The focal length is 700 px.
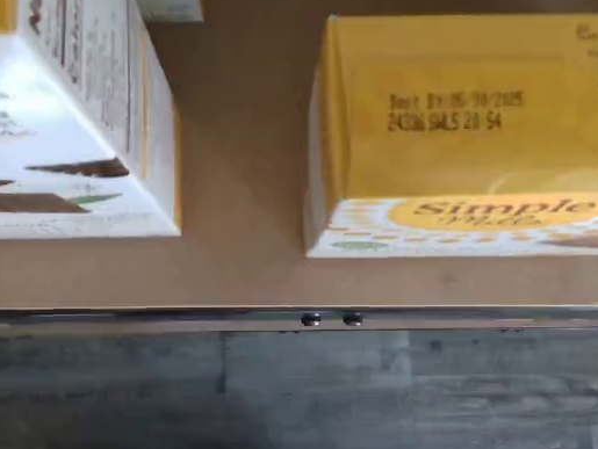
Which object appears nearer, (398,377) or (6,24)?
(6,24)

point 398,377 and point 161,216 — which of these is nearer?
point 161,216

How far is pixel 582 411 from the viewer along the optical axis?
1.003 meters

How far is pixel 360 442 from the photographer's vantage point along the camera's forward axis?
0.982m

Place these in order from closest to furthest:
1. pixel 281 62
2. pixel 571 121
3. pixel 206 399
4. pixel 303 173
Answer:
pixel 571 121 < pixel 303 173 < pixel 281 62 < pixel 206 399

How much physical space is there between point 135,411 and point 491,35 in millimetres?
909

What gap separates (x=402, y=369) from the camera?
1.000 meters

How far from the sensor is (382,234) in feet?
0.693

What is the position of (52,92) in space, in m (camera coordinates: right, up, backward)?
(-0.042, 0.022, -0.119)

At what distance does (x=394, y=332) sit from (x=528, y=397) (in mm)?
209

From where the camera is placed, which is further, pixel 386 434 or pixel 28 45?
pixel 386 434

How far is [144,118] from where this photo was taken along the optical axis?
0.659ft

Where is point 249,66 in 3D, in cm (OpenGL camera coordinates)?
(-2.2, 6.8, -30.3)

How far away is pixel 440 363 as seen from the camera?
3.294 ft

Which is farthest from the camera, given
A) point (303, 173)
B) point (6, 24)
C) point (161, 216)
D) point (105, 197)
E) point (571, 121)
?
point (303, 173)

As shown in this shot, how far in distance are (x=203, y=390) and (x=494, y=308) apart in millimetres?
748

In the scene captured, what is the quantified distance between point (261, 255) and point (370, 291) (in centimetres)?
4.8

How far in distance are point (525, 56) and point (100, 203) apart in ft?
0.410

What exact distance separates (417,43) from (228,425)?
884 millimetres

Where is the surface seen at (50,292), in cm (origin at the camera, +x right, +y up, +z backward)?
(-10.1, -2.8, -28.4)

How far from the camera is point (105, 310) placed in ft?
0.954

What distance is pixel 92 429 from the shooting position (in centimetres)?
97.2

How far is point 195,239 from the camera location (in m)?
0.290
